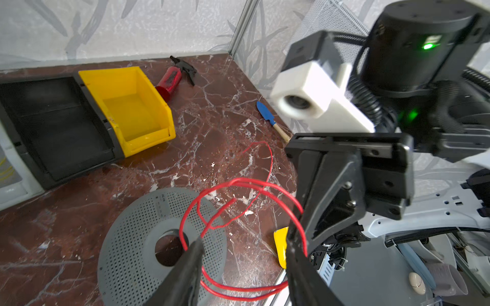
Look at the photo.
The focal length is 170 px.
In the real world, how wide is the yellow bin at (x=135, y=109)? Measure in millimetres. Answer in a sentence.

To fit around the yellow bin at (x=135, y=109), the fingers should spread 124 millimeters.

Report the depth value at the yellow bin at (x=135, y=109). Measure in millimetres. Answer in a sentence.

The camera sees the yellow bin at (x=135, y=109) at a depth of 453 millimeters.

